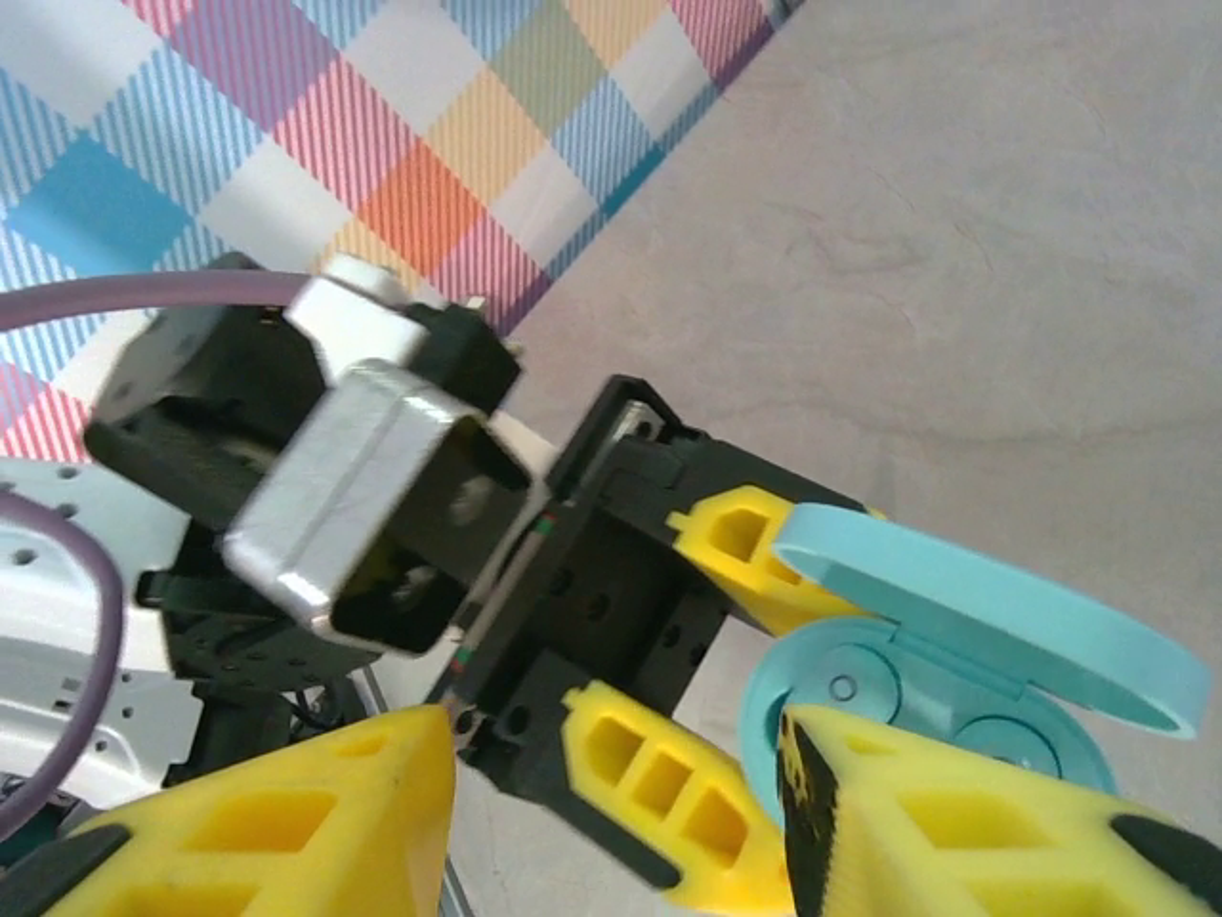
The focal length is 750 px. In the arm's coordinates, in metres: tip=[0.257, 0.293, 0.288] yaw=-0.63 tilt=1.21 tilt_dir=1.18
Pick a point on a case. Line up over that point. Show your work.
Case: at (888, 698)
Spot straight below the gripper: (779, 830)
Gap right in the picture ≈ 0.025 m
Gap up in the picture ≈ 0.015 m
Picture right, in the arm's axes = (cos(yaw), sin(yaw)) = (cos(-0.63), sin(-0.63)) = (0.808, -0.589)
Picture up, in the arm's axes = (-sin(yaw), cos(yaw)) = (0.589, 0.808)
Move = gap right × picture right + gap up × picture up = 0.025 × (0.808, -0.589) + 0.015 × (0.589, 0.808) = (0.029, -0.003) m
Target = tip + move = (0.257, 0.293) + (0.029, -0.003) = (0.286, 0.290) m
Distance to move = √(0.029² + (-0.003)²) = 0.029 m
Lined up to begin with (within 0.02 m)? 0.029 ≥ 0.02, so no
